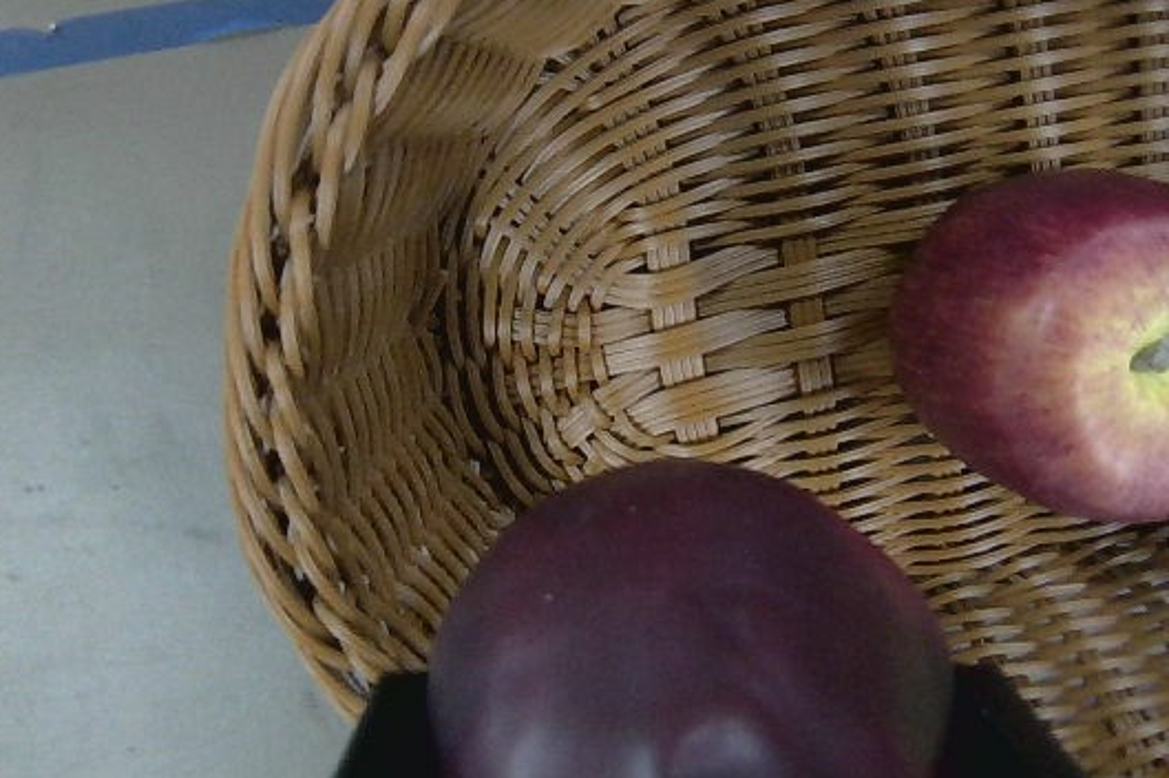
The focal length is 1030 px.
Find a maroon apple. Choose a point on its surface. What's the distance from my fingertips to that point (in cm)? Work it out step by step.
Where the fingertips would meet: pixel (683, 708), depth ≈ 16.0 cm
Maroon apple: pixel (688, 675), depth ≈ 12.2 cm
Forward = object depth - fingertip depth = 12.2 - 16.0 = -3.8 cm
Right of the fingertips ≈ -0.2 cm
Down from the fingertips ≈ -1.8 cm
Straight-line distance = √(forward² + right² + down²) = √((-3.8)² + (-0.2)² + (-1.8)²) = 4.2 cm
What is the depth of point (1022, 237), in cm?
21.0
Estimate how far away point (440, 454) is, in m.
0.252
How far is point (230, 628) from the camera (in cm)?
26.9
